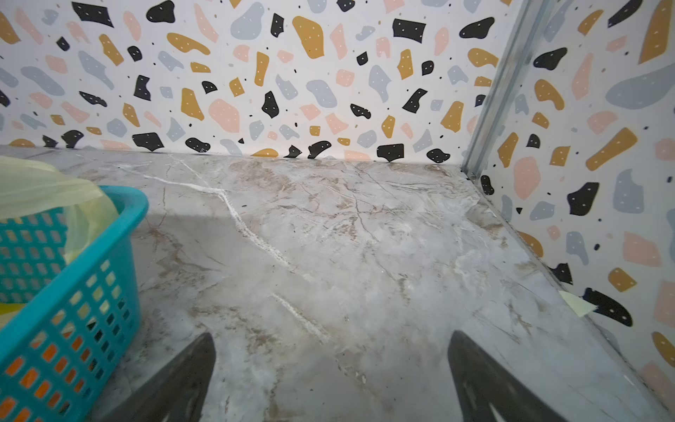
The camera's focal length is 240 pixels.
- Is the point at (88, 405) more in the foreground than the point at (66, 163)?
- yes
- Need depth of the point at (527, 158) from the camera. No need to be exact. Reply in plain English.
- Roughly 15 inches.
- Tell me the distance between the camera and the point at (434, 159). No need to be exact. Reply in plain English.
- It's roughly 20 inches from the lens.
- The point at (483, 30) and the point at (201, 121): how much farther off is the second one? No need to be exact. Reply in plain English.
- 3 inches farther.
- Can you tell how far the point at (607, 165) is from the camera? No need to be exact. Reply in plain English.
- Looks like 11 inches.
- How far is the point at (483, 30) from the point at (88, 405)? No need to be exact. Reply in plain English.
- ~24 inches
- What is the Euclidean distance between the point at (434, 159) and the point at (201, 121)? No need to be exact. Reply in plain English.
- roughly 19 inches
